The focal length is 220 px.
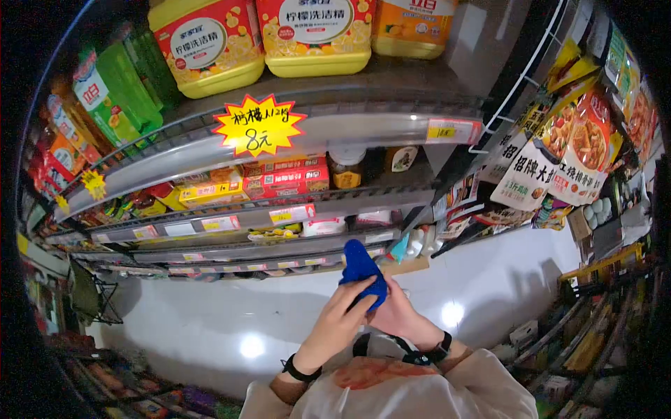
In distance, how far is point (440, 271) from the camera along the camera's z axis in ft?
4.839

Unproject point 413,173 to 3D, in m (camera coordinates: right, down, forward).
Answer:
(0.159, -0.077, 0.459)

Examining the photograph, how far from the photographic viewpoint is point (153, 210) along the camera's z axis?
360mm

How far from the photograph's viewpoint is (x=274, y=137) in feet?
0.764

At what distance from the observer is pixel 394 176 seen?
0.466 meters

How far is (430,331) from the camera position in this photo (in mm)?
312

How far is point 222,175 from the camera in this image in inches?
13.23

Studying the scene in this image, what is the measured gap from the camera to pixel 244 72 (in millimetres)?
230

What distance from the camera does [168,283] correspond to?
1610 mm

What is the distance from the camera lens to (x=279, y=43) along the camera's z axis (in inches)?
7.86

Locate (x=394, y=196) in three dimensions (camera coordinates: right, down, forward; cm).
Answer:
(12.2, -2.6, 49.0)

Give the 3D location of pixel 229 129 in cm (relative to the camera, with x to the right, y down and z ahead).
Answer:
(-13.1, -9.1, 21.3)

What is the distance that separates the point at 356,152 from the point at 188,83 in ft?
0.969
